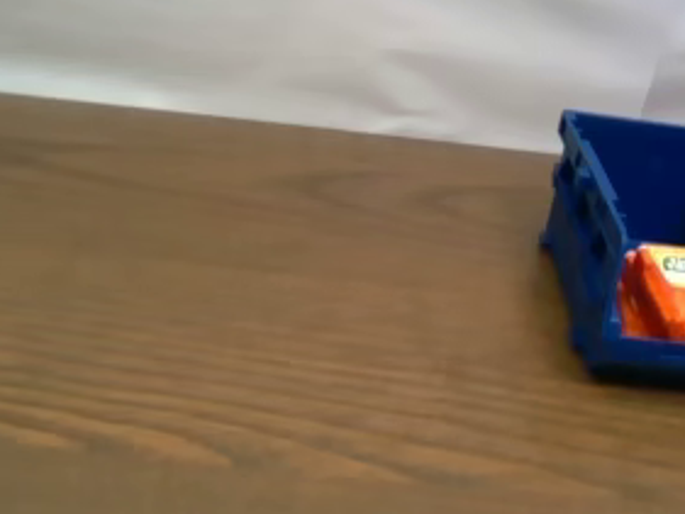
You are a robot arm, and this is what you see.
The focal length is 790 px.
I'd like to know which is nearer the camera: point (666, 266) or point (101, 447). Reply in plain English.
The nearer one is point (101, 447).
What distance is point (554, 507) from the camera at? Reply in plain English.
31.8 centimeters, roughly.
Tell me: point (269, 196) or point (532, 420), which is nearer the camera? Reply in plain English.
It's point (532, 420).
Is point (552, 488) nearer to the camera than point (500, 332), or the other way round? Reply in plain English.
Going with point (552, 488).
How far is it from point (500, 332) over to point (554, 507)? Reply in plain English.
It's about 11.5 centimeters.
